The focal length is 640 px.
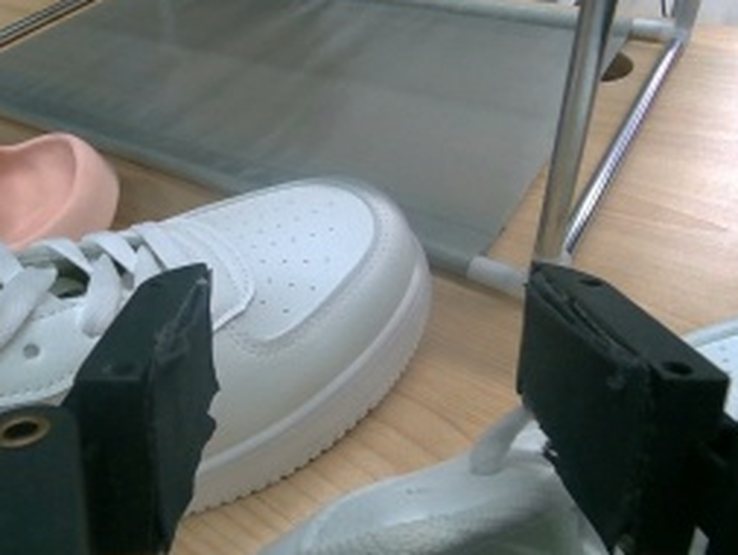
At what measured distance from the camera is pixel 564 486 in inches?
3.71

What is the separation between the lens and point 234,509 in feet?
0.679

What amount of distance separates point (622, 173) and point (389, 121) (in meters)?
0.128

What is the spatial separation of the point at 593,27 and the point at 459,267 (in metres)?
0.116

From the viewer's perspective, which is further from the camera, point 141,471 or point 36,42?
point 36,42

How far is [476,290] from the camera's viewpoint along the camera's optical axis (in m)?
0.274

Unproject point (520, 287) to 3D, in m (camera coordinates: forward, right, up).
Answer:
(0.264, 0.061, -0.004)

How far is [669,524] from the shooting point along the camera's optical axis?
0.251 ft

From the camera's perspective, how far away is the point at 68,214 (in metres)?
0.271

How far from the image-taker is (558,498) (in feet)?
0.313

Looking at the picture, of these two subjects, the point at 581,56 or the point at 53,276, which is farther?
the point at 581,56

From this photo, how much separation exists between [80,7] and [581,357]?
58.7 centimetres

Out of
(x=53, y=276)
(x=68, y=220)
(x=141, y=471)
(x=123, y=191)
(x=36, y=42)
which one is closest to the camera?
(x=141, y=471)

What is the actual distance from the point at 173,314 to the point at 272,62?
14.97 inches

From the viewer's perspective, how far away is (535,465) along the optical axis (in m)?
0.099

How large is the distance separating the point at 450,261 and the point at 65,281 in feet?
0.516

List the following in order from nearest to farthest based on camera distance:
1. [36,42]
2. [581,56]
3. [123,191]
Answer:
[581,56], [123,191], [36,42]

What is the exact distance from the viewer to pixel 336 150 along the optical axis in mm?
351

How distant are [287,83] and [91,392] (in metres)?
0.369

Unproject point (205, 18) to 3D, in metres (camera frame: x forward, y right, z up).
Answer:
(0.491, -0.130, 0.205)

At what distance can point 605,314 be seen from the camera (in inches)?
3.36

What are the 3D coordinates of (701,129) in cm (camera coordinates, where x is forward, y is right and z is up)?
(35.0, 17.5, 7.8)

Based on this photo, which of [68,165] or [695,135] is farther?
[695,135]
